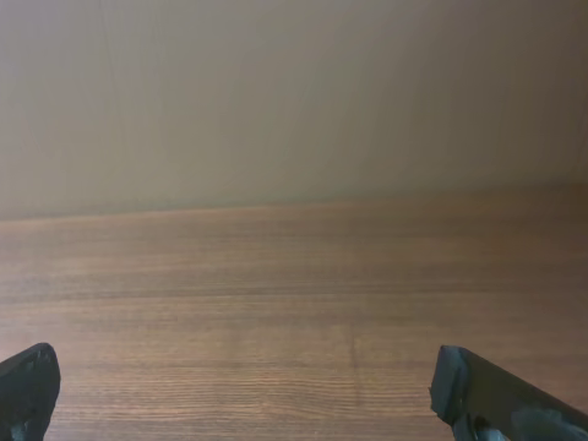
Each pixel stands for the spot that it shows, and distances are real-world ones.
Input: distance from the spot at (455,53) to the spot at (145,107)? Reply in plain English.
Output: Around 43.9 centimetres, point to point.
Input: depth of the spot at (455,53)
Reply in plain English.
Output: 56.0 centimetres, roughly.
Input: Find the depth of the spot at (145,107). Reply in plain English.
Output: It's 56.2 centimetres away.
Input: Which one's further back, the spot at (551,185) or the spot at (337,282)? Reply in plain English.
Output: The spot at (551,185) is more distant.
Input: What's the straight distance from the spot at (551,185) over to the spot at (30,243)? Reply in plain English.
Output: Close to 78.6 centimetres.
